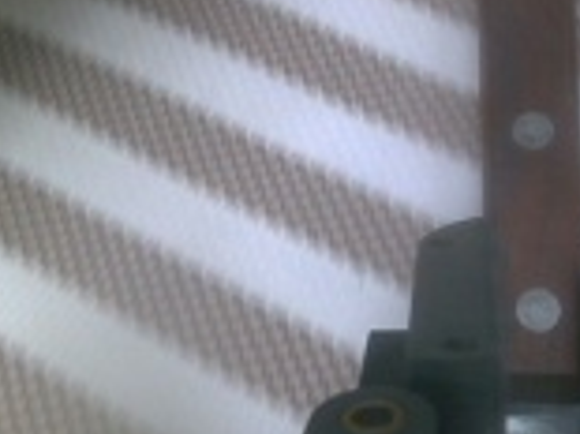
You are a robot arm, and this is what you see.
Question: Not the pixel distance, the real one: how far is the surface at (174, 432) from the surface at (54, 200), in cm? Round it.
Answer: It comes to 4 cm.

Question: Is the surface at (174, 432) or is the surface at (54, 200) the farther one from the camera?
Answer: The surface at (54, 200) is the farther one.

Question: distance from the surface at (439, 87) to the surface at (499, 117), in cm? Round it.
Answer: Estimated: 3 cm.

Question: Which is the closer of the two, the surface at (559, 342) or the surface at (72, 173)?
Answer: The surface at (559, 342) is nearer.

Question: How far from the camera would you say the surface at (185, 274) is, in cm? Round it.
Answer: About 12 cm.

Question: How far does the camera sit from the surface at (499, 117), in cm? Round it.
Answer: 10 cm.

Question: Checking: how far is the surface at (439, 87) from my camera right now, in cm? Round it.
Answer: Maybe 13 cm.

